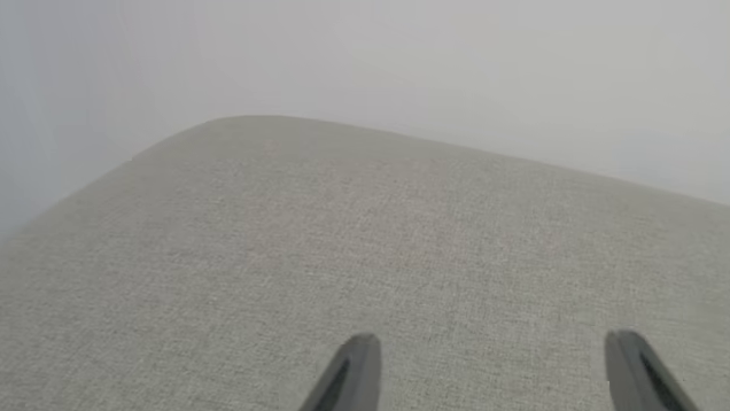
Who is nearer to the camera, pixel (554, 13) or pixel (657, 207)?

pixel (657, 207)

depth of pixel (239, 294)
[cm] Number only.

30.5

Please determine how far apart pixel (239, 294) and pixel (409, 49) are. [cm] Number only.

42.1

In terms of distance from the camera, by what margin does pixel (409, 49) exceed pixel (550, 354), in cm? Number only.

38.9

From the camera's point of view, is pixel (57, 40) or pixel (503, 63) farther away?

pixel (57, 40)

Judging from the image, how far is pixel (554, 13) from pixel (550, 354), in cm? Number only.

43.8

